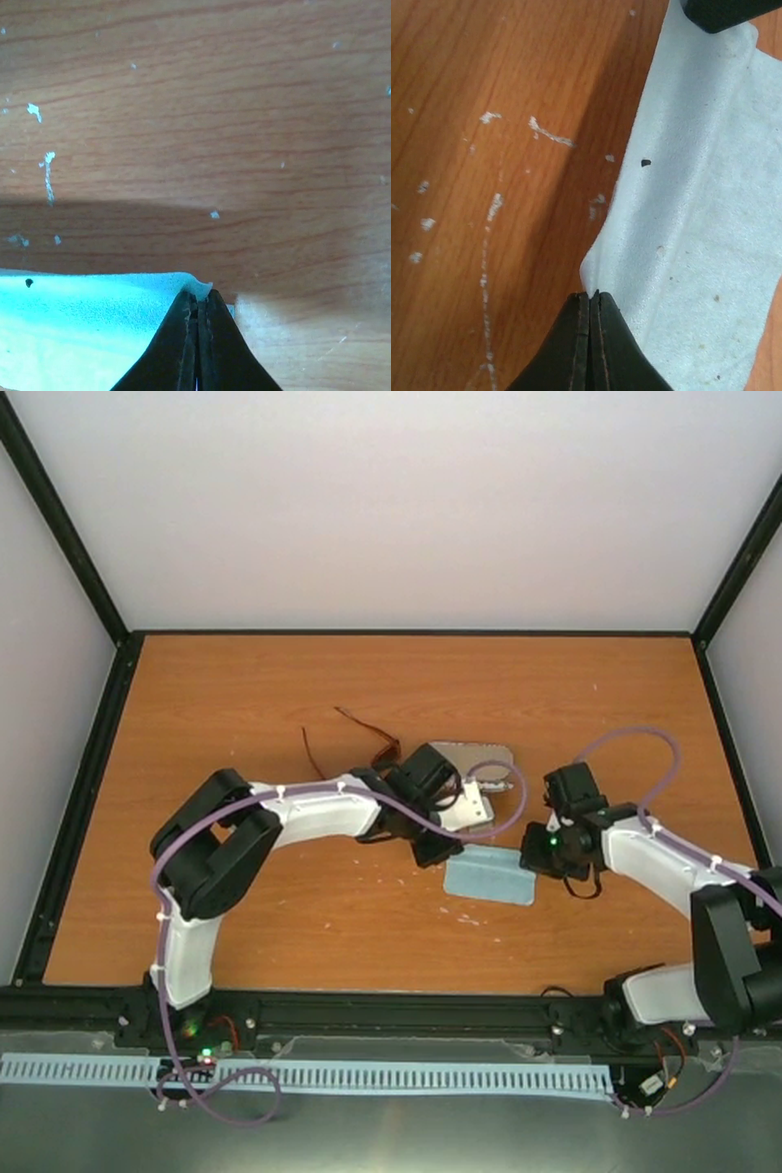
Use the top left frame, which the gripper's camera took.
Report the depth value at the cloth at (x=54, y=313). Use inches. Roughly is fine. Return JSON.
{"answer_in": 5}
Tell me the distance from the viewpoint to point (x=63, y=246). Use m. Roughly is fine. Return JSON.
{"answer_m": 0.12}
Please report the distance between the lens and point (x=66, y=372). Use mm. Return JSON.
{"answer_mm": 137}
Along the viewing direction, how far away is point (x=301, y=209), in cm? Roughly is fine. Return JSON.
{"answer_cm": 10}
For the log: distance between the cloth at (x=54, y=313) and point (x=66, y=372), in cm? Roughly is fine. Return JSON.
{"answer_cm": 3}
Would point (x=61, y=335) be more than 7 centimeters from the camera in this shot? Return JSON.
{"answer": true}
